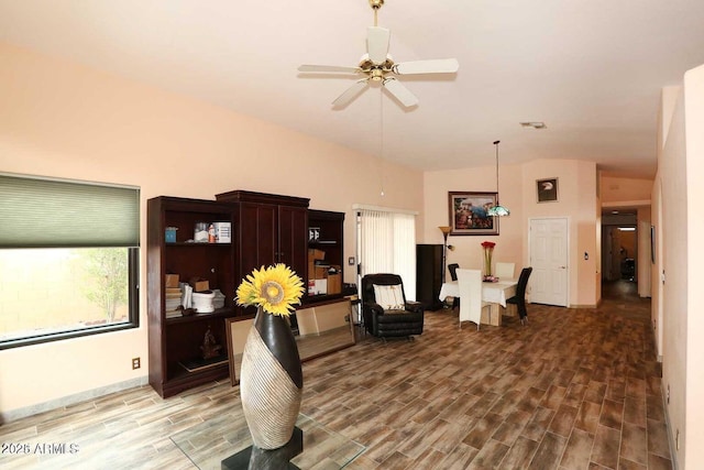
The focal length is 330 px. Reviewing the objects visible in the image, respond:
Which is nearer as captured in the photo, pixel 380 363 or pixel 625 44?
pixel 625 44

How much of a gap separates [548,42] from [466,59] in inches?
25.7

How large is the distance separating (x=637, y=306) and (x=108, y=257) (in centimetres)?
1006

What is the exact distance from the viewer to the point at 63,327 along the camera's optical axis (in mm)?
3156

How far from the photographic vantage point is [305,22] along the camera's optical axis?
2561 mm

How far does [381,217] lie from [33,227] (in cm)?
509

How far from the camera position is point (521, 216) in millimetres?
7832

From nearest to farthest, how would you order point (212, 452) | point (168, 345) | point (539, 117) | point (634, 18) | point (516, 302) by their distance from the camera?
point (212, 452) < point (634, 18) < point (168, 345) < point (539, 117) < point (516, 302)

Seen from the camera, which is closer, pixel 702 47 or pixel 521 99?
pixel 702 47

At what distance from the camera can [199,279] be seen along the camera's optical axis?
3.86m

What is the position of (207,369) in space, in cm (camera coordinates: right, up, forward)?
(-154, -143, 355)

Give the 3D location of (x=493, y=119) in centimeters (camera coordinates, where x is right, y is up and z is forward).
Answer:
(199, 162, 471)

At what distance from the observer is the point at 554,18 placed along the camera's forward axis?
250cm

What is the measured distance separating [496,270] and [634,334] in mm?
2438

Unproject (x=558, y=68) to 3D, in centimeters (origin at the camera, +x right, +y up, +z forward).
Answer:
(201, 162, 326)

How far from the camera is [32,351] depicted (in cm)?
289

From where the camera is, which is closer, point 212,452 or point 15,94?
point 212,452

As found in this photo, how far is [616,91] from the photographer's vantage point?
12.4ft

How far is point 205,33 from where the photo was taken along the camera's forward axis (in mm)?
2688

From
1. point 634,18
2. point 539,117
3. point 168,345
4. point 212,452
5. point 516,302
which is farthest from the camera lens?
point 516,302

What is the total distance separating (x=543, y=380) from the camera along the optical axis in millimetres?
3654

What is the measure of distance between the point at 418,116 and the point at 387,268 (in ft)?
10.5

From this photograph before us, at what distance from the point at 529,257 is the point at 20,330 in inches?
335
